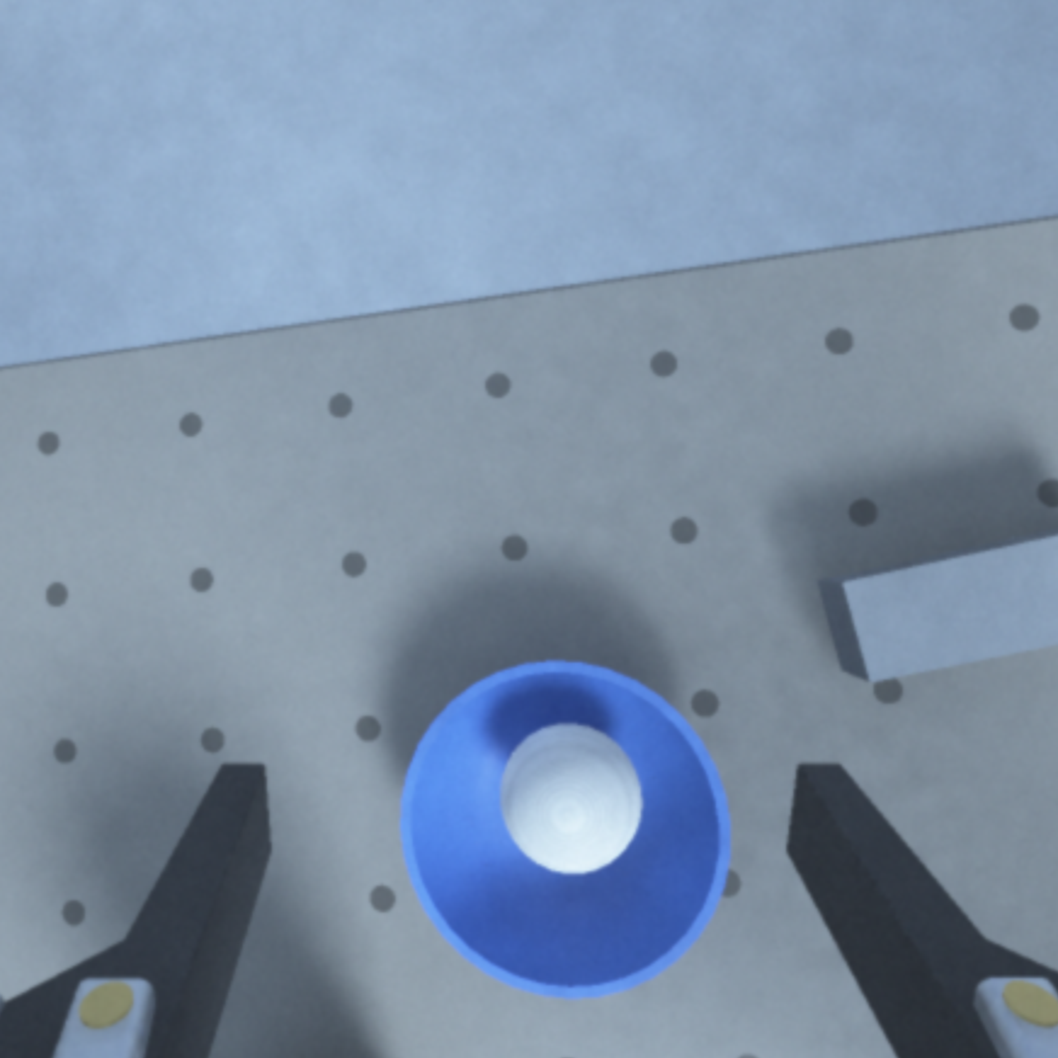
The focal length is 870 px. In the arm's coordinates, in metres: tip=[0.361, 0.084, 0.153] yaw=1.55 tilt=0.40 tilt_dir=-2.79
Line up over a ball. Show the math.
Ball: pixel (571, 799)
Going straight down, the gripper lands at: (562, 680)
Error right in the image ≈ 0.003 m
Error up in the image ≈ -0.027 m
Image right, in the arm's axes = (cos(yaw), sin(yaw)) = (cos(1.55), sin(1.55)) = (0.021, 1.000)
Image up, in the arm's axes = (-sin(yaw), cos(yaw)) = (-1.000, 0.021)
Move = error right × image right + error up × image up = 0.003 × (0.021, 1.000) + (-0.027) × (-1.000, 0.021) = (0.027, 0.002) m
Target = tip + move = (0.361, 0.084) + (0.027, 0.002) = (0.388, 0.086) m
Length of the move = √(0.027² + 0.002²) = 0.027 m
Lined up before the move (within 0.02 m)? 0.027 ≥ 0.02, so no
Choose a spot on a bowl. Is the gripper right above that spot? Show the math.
Bowl: pixel (530, 901)
Going straight down, the gripper lands at: (562, 680)
Error right in the image ≈ -0.011 m
Error up in the image ≈ -0.068 m
Image right, in the arm's axes = (cos(yaw), sin(yaw)) = (cos(1.55), sin(1.55)) = (0.021, 1.000)
Image up, in the arm's axes = (-sin(yaw), cos(yaw)) = (-1.000, 0.021)
Move = error right × image right + error up × image up = -0.011 × (0.021, 1.000) + (-0.068) × (-1.000, 0.021) = (0.068, -0.012) m
Target = tip + move = (0.361, 0.084) + (0.068, -0.012) = (0.429, 0.072) m
Length of the move = √(0.068² + (-0.012)²) = 0.069 m
Lined up (within 0.02 m)? 0.069 ≥ 0.02, so no
